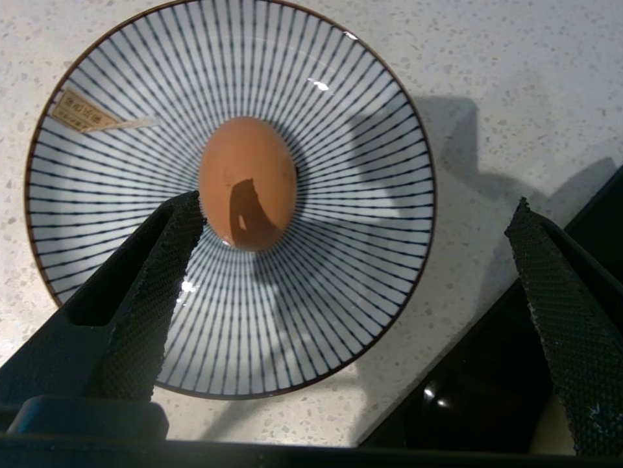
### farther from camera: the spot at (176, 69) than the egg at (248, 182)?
Yes.

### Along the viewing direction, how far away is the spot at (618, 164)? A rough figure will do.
Around 23 centimetres.

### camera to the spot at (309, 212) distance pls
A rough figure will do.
Around 21 centimetres.

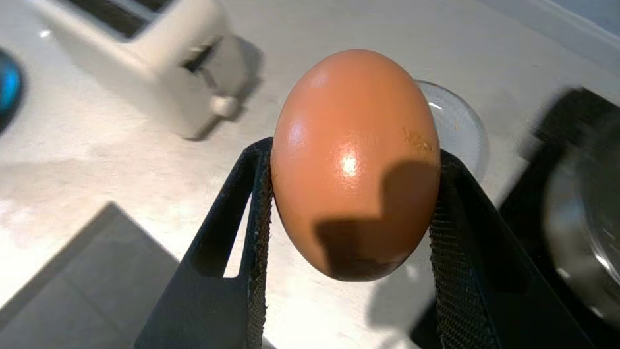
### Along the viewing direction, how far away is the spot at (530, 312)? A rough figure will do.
Around 7 centimetres.

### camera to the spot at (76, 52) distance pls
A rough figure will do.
Around 52 centimetres.

